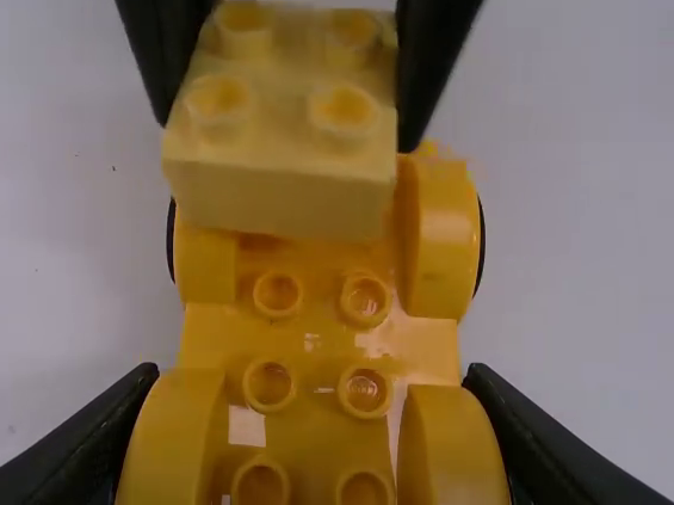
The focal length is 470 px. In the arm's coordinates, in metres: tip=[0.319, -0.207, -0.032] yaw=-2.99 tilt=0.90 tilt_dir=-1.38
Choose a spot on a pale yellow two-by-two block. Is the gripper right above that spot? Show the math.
Pale yellow two-by-two block: at (284, 123)
Going straight down, the gripper lands at: (307, 392)
Error right in the picture ≈ 0.000 m
Error up in the picture ≈ 0.031 m
Picture right, in the arm's axes = (cos(yaw), sin(yaw)) = (cos(-2.99), sin(-2.99)) = (-0.989, -0.151)
Picture up, in the arm's axes = (-sin(yaw), cos(yaw)) = (0.151, -0.989)
Move = error right · picture right + error up · picture up = 0.000 · (-0.989, -0.151) + 0.031 · (0.151, -0.989) = (0.005, -0.031) m
Goal = tip + move = (0.319, -0.207) + (0.005, -0.031) = (0.324, -0.238) m
Length of the move = √(0.005² + (-0.031)²) = 0.031 m
Lined up (within 0.02 m)? 0.031 ≥ 0.02, so no
